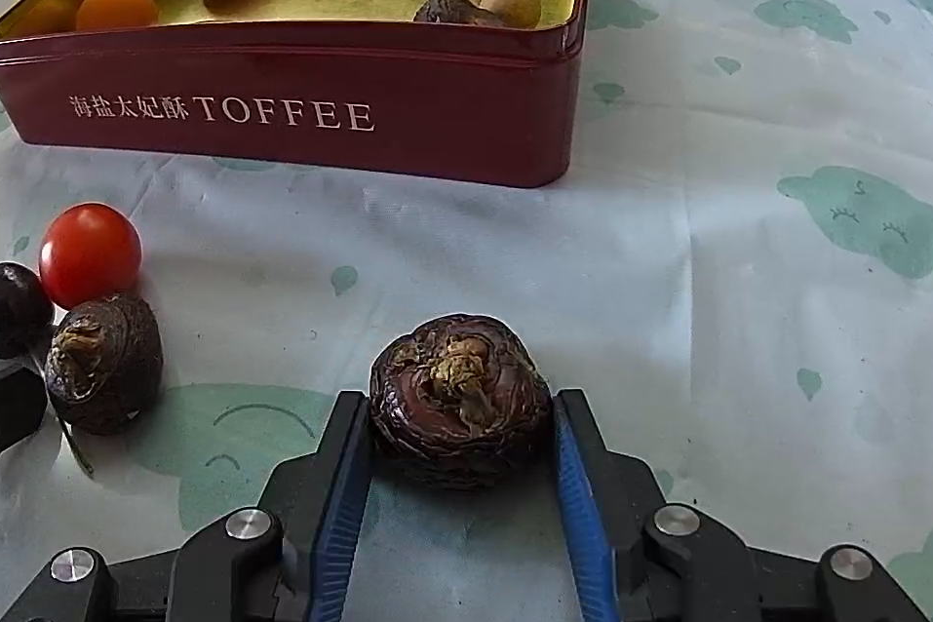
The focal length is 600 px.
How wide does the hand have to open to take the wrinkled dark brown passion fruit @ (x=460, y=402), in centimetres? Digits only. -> 3.5
